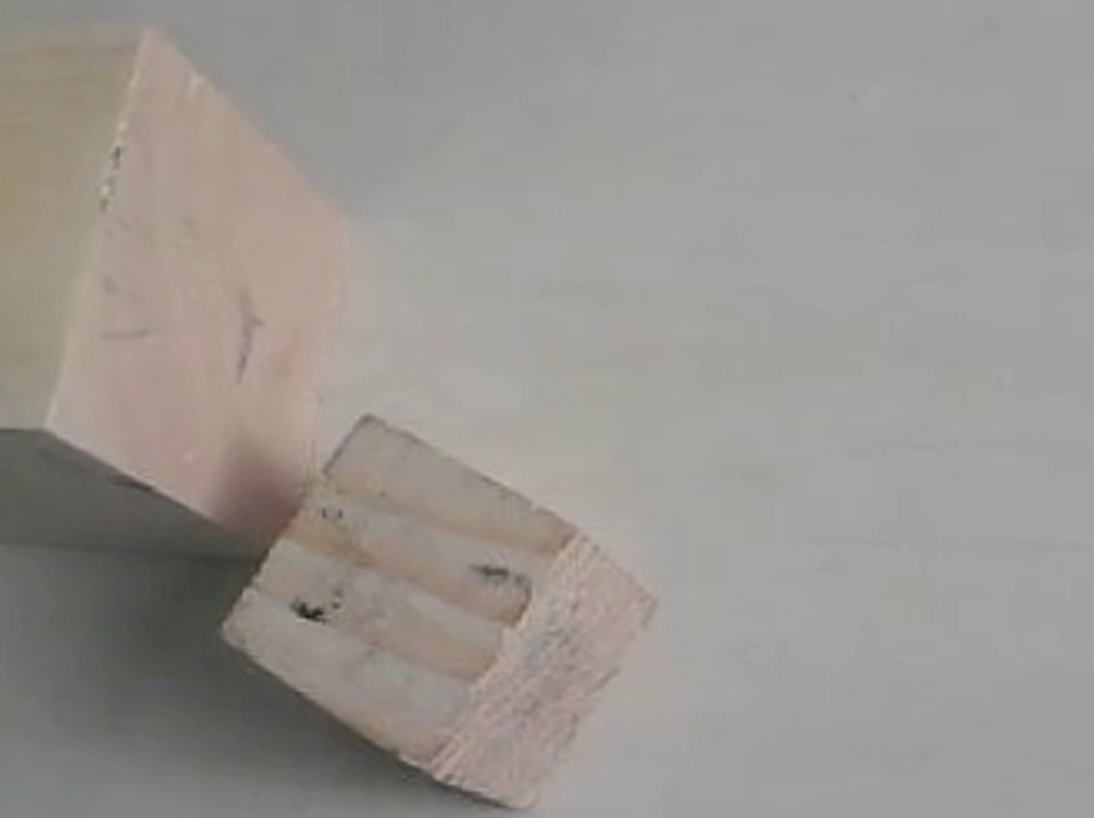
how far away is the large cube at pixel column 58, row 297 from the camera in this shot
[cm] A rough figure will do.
Roughly 29cm.

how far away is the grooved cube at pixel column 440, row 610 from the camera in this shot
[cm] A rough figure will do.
Roughly 29cm.

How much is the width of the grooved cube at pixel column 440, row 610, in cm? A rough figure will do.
Around 7cm across.

